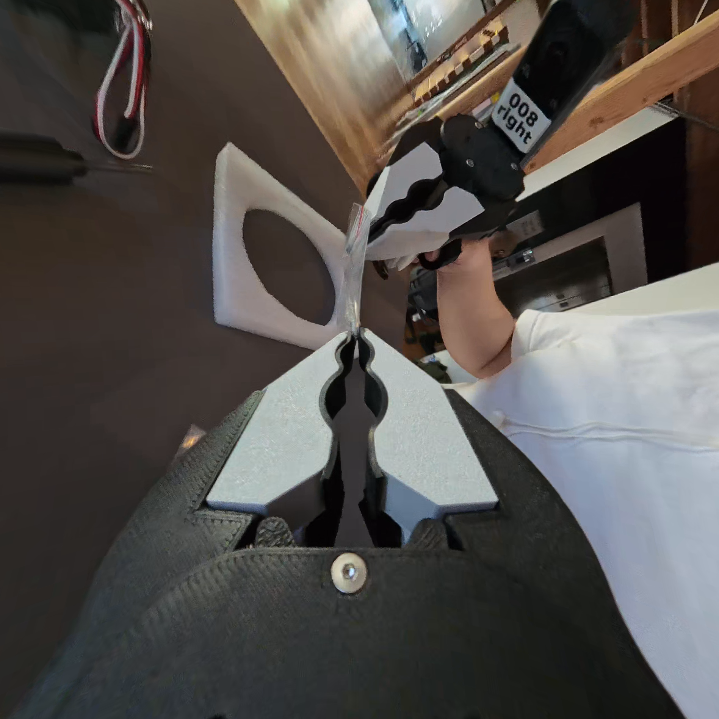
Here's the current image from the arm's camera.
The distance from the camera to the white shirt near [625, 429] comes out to 22.3cm.
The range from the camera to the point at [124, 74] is 15.9cm.
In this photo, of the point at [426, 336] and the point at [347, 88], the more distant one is the point at [347, 88].
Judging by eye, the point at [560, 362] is 27.9cm from the camera.
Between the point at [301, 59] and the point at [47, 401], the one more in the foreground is the point at [47, 401].
